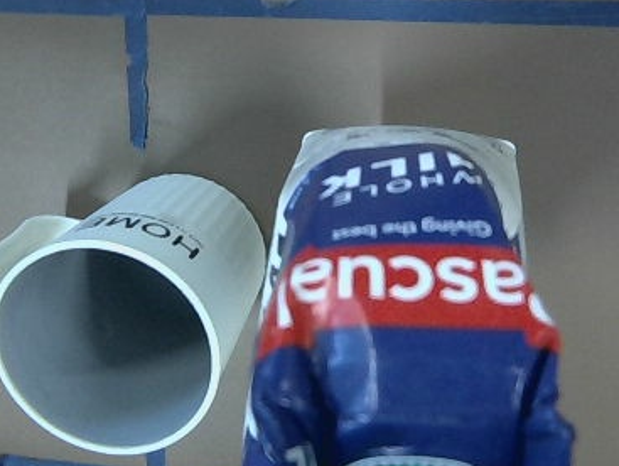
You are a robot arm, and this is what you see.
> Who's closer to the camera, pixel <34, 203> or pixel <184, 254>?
Pixel <184, 254>.
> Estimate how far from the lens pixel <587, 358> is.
0.348 meters.
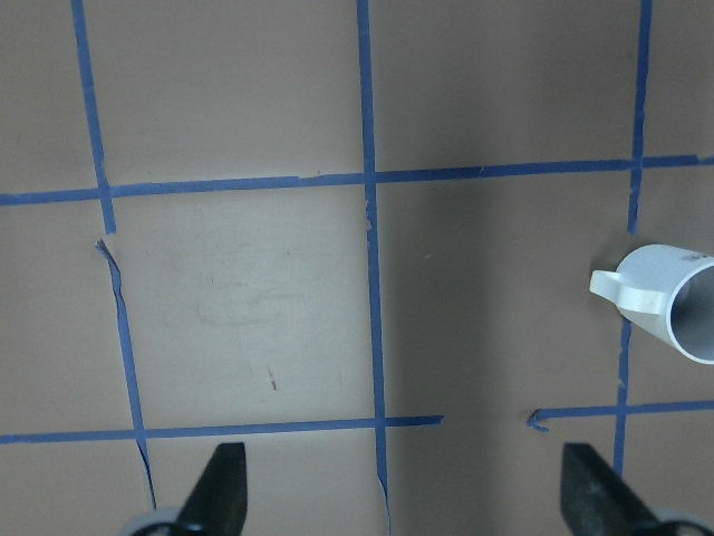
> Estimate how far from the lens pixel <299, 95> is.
0.450 meters.
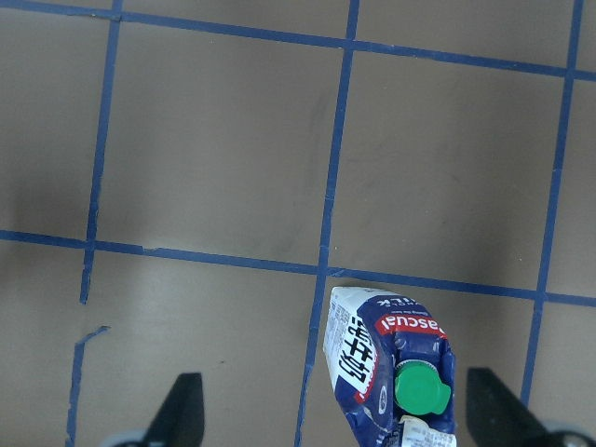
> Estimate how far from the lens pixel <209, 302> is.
0.456 meters.
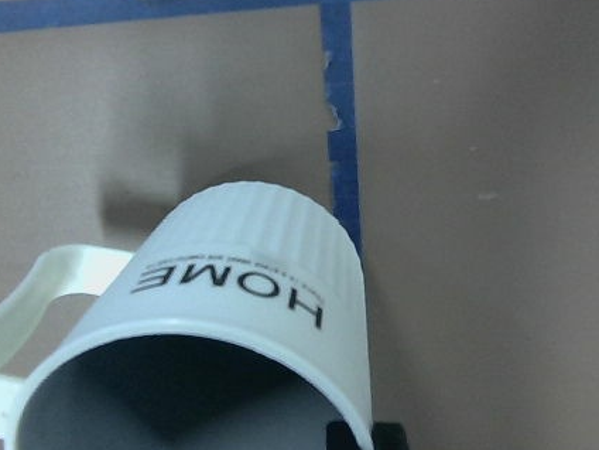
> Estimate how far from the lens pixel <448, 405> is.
0.270 meters.
